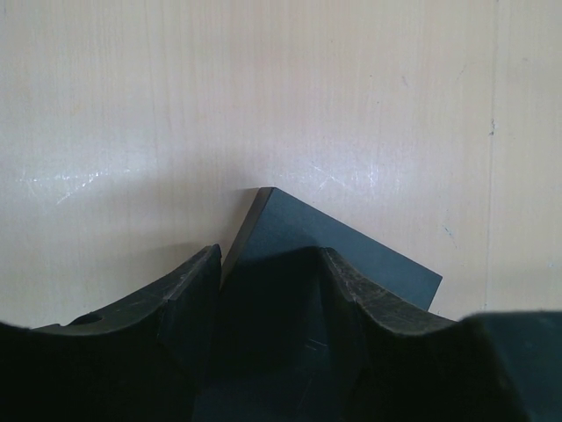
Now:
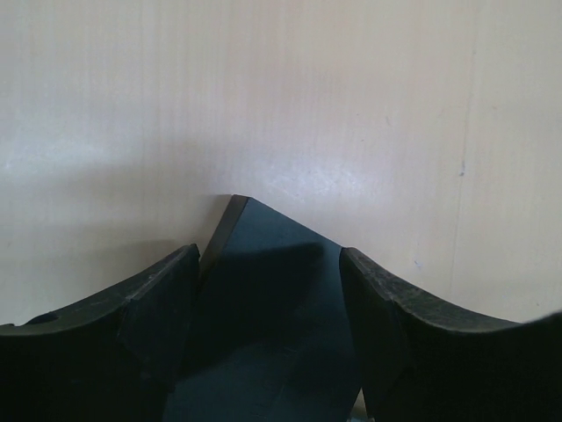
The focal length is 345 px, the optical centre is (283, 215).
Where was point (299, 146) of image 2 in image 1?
[311, 112]
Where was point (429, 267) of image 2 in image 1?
[462, 234]
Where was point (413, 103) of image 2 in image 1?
[431, 60]
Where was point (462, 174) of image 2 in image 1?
[492, 133]
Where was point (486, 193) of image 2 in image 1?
[522, 153]
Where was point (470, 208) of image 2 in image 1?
[504, 170]
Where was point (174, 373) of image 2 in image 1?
on the gripper
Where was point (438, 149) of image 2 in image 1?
[463, 107]
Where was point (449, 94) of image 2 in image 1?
[470, 48]
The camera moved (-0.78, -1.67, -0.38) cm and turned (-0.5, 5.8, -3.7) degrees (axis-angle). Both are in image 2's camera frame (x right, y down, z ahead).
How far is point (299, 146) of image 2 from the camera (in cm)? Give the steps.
In image 1: (311, 112)
Lens distortion: small
With the camera's turn undone = (311, 112) rotated by (0.5, -5.8, 3.7) degrees = (283, 110)
Disparity in y = 110 − 146 = -36 px
Pixels from centre = 110 − 215 = -105 px
Depth = (focal length × move down − pixels from centre × move ahead) / disparity = (345 × (-1.67) − (-105) × (-0.38)) / (-36) = (-576.15 − 39.9) / (-36) = -616.05 / (-36) = 17.1 cm
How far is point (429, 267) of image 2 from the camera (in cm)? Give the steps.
In image 1: (462, 234)
Lens distortion: small
With the camera's turn undone = (462, 234) rotated by (0.5, -5.8, 3.7) degrees = (418, 240)
Disparity in y = 240 − 267 = -27 px
Pixels from centre = 240 − 215 = 25 px
Depth = (focal length × move down − pixels from centre × move ahead) / disparity = (345 × (-1.67) − 25 × (-0.38)) / (-27) = (-576.15 − (-9.5)) / (-27) = -566.65 / (-27) = 21.0 cm
